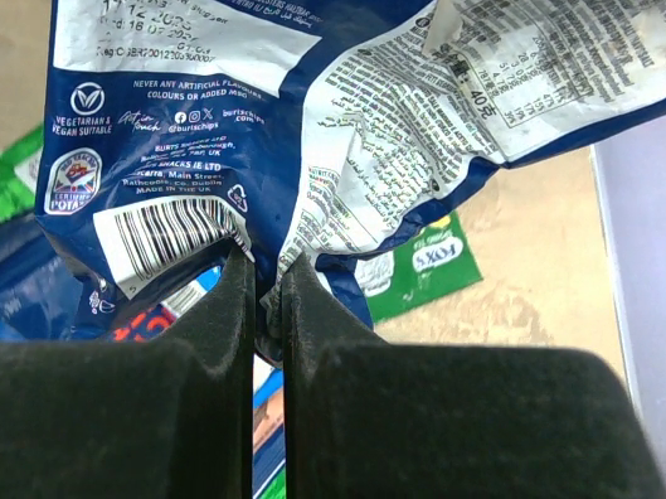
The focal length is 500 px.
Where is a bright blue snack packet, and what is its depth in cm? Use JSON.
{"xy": [271, 90], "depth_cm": 12.6}
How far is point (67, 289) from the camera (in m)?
0.252
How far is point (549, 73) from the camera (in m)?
0.118
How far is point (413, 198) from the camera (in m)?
0.140
